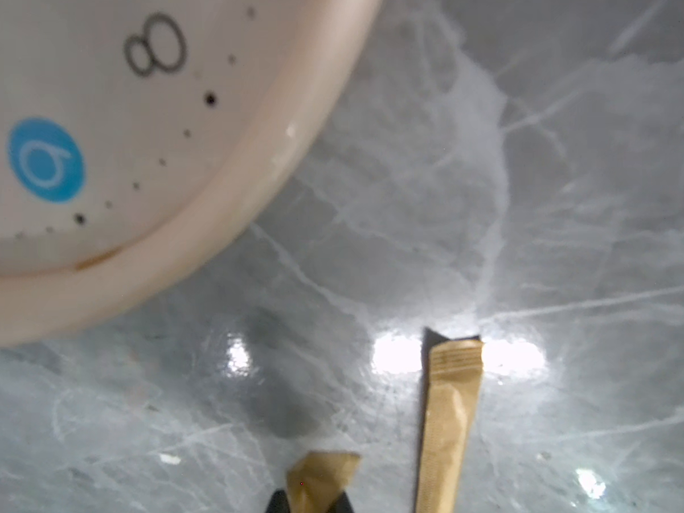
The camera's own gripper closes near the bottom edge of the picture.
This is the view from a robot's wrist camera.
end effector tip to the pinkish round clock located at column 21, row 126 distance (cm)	9
